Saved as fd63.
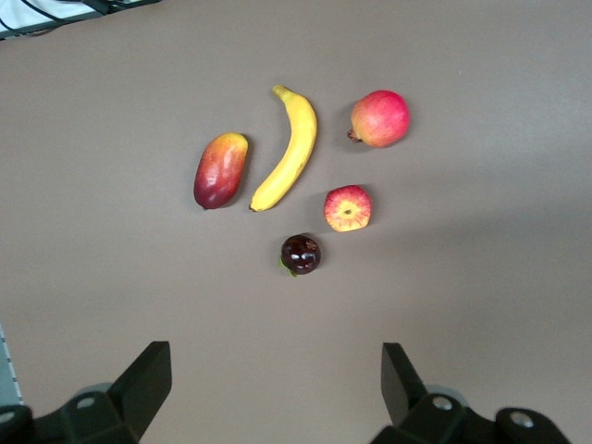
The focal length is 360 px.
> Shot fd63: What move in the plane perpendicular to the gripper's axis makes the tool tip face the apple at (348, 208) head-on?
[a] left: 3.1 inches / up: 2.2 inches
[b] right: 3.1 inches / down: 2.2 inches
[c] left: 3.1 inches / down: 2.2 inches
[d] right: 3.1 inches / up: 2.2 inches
d
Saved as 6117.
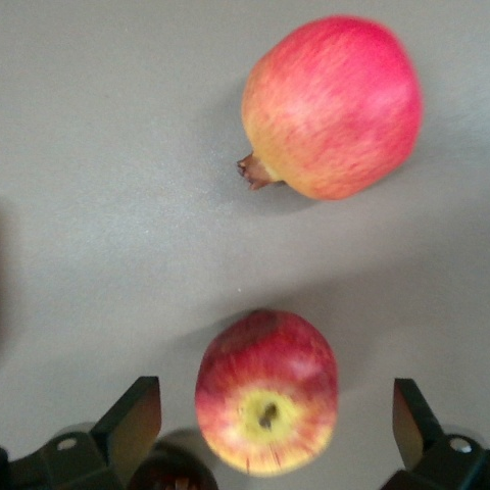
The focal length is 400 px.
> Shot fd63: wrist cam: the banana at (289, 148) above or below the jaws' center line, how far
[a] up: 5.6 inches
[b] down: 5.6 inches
a
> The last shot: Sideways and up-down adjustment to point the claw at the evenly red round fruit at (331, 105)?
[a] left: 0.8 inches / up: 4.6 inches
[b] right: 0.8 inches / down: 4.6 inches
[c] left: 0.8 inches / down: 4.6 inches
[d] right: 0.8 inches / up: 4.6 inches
d
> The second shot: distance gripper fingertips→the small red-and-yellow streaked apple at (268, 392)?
0.2 inches
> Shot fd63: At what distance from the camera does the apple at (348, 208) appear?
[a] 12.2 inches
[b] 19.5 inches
b
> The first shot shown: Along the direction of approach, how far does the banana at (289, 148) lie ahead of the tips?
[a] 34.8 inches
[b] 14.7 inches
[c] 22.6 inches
b
